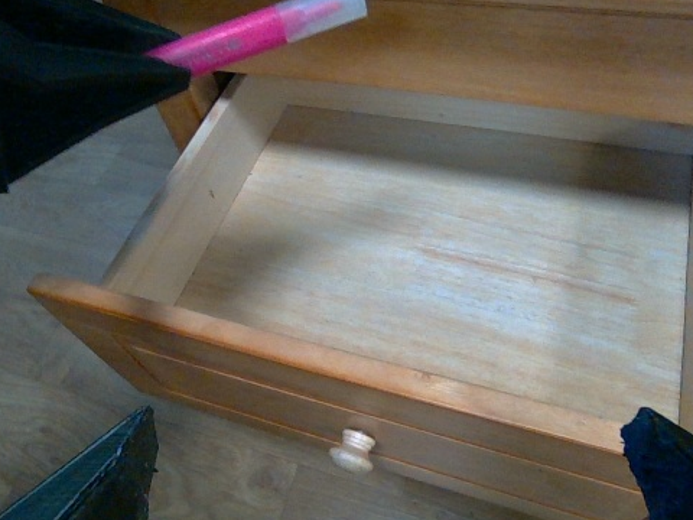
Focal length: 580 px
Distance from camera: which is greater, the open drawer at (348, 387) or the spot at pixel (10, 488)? Probably the spot at pixel (10, 488).
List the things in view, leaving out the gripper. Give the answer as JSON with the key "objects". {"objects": ["pink marker", "open wooden drawer", "round drawer knob", "floor"]}
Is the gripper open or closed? Closed around a marker
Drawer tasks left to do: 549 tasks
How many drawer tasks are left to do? There are 549 drawer tasks left to do.
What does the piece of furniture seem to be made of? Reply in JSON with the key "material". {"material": "wood"}
